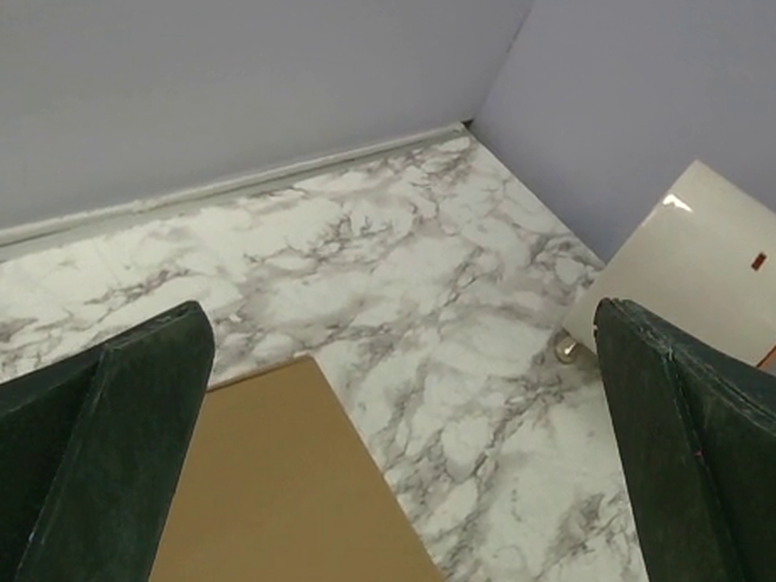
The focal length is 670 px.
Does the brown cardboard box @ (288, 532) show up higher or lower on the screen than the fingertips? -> lower
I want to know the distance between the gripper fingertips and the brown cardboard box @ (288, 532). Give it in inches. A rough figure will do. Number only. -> 15
